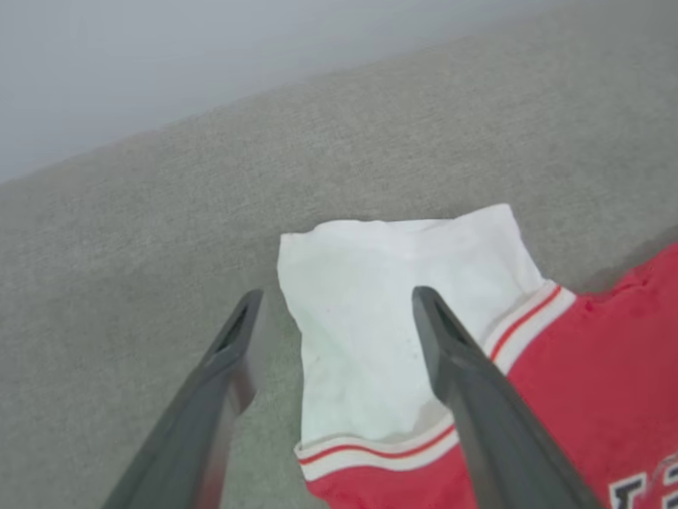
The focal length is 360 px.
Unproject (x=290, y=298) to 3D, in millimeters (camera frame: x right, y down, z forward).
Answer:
(-29, 25, 213)

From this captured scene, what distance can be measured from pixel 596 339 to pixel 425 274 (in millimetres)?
100

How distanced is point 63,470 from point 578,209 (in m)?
0.342

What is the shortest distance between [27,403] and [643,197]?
40.3 cm

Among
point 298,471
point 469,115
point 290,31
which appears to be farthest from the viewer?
point 290,31

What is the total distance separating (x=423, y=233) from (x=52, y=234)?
0.775ft

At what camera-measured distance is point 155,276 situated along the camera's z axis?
0.728ft

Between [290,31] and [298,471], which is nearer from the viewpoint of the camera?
[298,471]

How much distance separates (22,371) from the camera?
213mm

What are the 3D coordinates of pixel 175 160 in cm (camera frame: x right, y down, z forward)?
(-11.0, -6.3, 24.3)

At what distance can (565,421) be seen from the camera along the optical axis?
187 mm

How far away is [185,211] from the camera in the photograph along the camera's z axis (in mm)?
232

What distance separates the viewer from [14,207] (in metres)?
0.239

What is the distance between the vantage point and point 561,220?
226 millimetres

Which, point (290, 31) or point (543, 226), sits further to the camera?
point (290, 31)

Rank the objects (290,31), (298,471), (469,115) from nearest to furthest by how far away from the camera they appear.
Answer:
(298,471)
(469,115)
(290,31)

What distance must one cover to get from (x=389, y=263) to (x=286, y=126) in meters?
0.121

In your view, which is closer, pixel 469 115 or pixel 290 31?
pixel 469 115

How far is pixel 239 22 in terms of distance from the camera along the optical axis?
0.310 metres

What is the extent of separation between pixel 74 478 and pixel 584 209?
1.119 feet

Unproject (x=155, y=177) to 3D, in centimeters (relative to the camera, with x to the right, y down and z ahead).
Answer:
(-12.2, -5.1, 24.0)

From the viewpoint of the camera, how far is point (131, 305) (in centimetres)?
21.8

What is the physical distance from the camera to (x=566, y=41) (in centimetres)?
27.3
